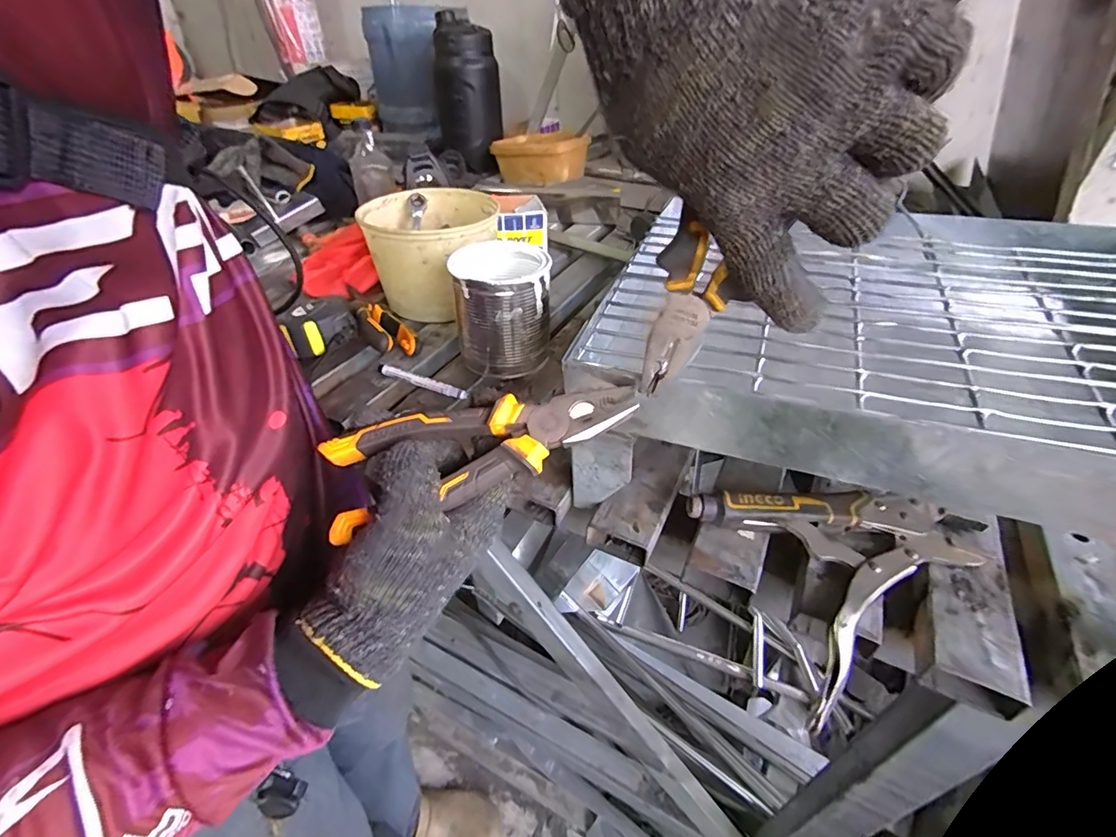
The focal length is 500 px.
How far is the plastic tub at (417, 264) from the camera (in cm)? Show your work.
Opposite edges: (354, 217), (497, 217)
Actual size parallel to the image plane ≈ 18.2 cm
Size in the image = 497 − 354 = 143 px
Depth = focal length × actual size / size in the image = 500 × 18.2 / 143 = 63.6 cm
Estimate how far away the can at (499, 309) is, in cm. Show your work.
Opposite edges: (499, 239), (499, 379)
Actual size parallel to the image plane ≈ 14.9 cm
Size in the image = 379 − 239 = 140 px
Depth = focal length × actual size / size in the image = 500 × 14.9 / 140 = 53.2 cm
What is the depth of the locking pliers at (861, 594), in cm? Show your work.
Opposite edges: (689, 498), (819, 732)
Actual size parallel to the image plane ≈ 18.2 cm
Size in the image = √((819 − 689)² + (732 − 498)²) = 268 px
Depth = focal length × actual size / size in the image = 500 × 18.2 / 268 = 34.0 cm
